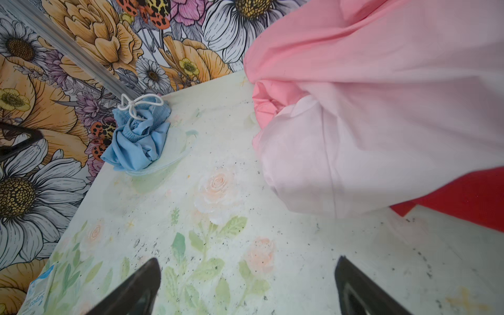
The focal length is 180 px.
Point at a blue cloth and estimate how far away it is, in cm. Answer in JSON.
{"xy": [135, 148], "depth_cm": 45.2}
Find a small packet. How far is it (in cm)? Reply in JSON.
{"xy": [42, 283], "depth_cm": 46.0}
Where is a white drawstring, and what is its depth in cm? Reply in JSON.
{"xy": [132, 103], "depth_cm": 49.5}
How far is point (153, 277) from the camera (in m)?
0.086
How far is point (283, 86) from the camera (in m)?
0.297
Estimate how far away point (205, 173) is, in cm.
37.8
